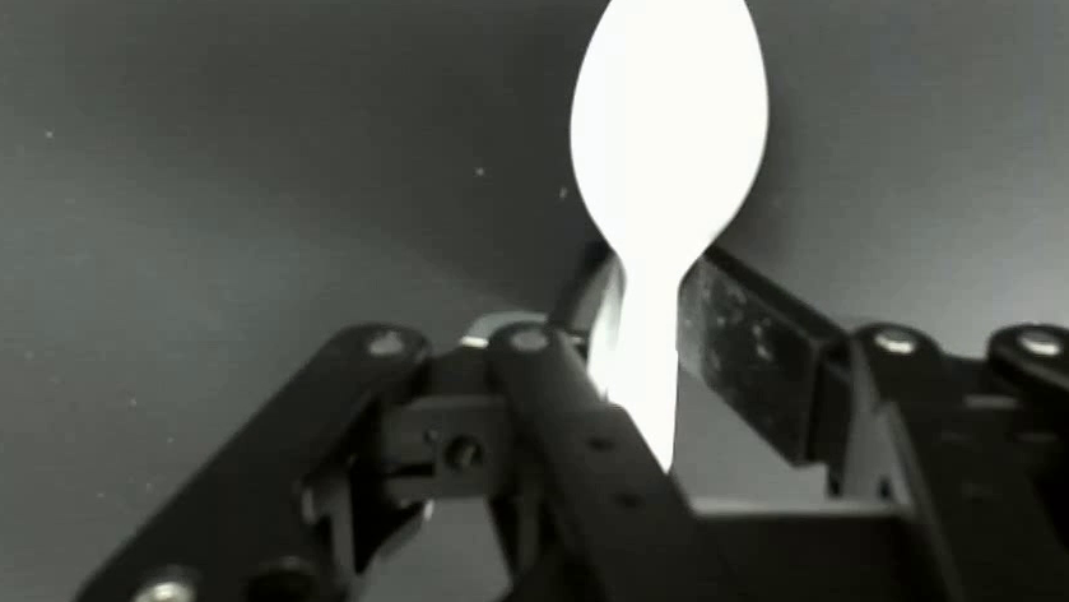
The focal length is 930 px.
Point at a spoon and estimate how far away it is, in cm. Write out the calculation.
Pixel: (668, 98)
Opposite edges: (573, 174), (731, 222)
Span in pixels = √((731 − 573)² + (222 − 174)²) = 165 px
Actual span ≈ 2.8 cm
Depth = focal length × actual span ÷ span in pixels = 930 × 2.8 ÷ 165 = 15.8 cm
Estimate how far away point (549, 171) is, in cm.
16.6
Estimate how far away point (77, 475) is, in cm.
18.6
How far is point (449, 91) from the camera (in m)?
0.162
